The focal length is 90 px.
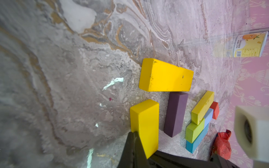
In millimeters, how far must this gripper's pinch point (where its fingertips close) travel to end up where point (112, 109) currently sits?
35

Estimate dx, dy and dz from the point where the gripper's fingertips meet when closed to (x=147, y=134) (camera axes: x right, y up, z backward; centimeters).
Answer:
(1.5, -0.1, -0.4)

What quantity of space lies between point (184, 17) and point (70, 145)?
18.2 centimetres

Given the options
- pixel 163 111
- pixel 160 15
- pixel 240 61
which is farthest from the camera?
pixel 240 61

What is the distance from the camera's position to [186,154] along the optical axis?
0.770 ft

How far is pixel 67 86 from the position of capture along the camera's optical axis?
6.3 centimetres

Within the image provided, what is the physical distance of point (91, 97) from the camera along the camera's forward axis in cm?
7.4

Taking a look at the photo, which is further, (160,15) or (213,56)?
(213,56)

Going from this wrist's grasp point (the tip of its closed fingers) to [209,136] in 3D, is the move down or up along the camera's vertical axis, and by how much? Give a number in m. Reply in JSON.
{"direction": "down", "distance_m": 0.144}

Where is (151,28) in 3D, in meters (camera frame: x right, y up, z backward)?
(0.018, 0.052, -0.097)

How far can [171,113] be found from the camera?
136 millimetres

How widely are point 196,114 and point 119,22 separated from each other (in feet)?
0.691

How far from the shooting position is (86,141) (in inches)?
3.05

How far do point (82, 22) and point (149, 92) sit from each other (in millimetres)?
88

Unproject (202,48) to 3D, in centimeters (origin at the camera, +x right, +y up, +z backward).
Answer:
(13.1, 6.0, -17.9)

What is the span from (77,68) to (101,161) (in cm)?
8.3

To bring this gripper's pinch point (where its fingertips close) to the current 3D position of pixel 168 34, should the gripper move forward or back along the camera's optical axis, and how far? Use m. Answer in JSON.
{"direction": "forward", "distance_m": 0.019}

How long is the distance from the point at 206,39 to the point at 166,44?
0.129 meters

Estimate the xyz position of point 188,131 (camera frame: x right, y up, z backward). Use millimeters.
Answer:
(115, -97, -199)

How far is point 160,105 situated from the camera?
0.130 meters

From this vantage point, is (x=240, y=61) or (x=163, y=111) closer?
(x=163, y=111)

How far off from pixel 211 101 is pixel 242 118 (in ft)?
0.617

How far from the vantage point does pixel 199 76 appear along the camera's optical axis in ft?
0.639

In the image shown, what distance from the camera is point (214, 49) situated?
0.730 feet

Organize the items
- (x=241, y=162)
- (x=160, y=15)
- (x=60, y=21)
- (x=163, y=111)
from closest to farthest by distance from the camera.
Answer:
1. (x=60, y=21)
2. (x=160, y=15)
3. (x=163, y=111)
4. (x=241, y=162)

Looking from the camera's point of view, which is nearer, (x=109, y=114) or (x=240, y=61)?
(x=109, y=114)

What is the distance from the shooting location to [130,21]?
82mm
